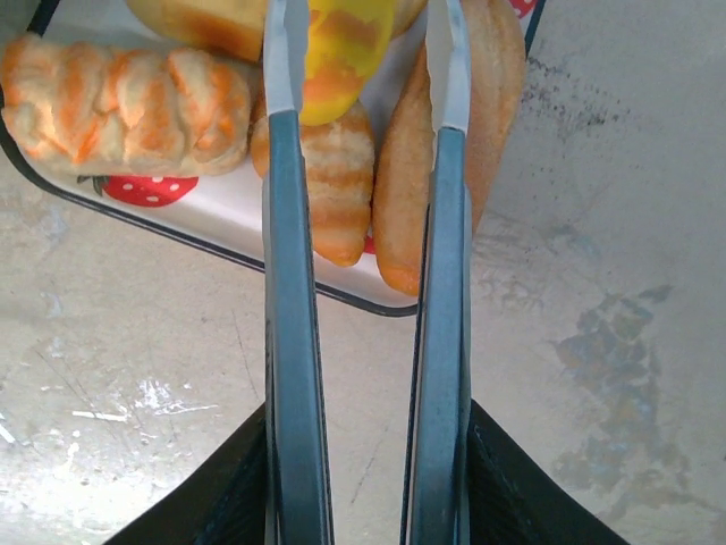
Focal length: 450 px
- For this frame, decide whether the end effector is aligned with the tray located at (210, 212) to within 0.04 metres. Write 1 for yes and 0 for no.
- 0
- I want to know the distance between the gripper fingertips and the croissant located at (338, 148). Tell me briefly.
- Around 0.168 metres, I'd say.
- how far the loaf located at (89, 110) from gripper fingers
Tell me briefly.
- Something like 0.194 metres.
- Teleop check — nudging the hand 0.09 metres forward, would it still be short of the tray? Write 1 for yes and 0 for no.
- 1
